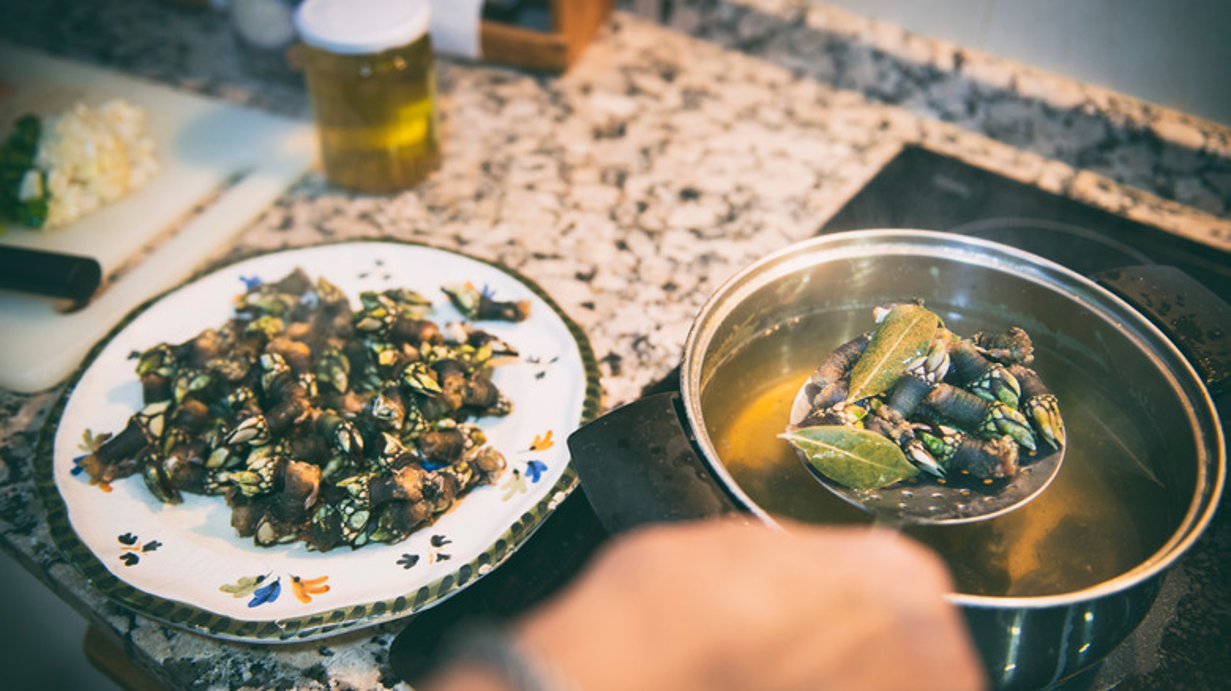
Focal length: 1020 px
Tell me the distance from the viewpoint to the pot rim.
[A] 20 inches
[B] 30 inches
Answer: A
Is the spot at (729, 242) farther from the camera than the spot at (504, 426), or is it the other way around?
[A] the spot at (504, 426)
[B] the spot at (729, 242)
Answer: B
Is it the case that the pile of barnacles seen at (319, 412) is closer to the camera than the spot at (1113, 524)?
[A] No
[B] Yes
Answer: A
what is distance of the white ceramic plate to the camera
[A] 19 inches
[B] 37 inches
Answer: A
Give me the range from the camera to the spot at (65, 451).
[A] 5 inches
[B] 21 inches
[C] 10 inches
Answer: B
Estimate the true distance between the pile of barnacles seen at (319, 412) and the white ceramic plate seen at (299, 578).
[A] 8 inches
[B] 4 inches
Answer: B
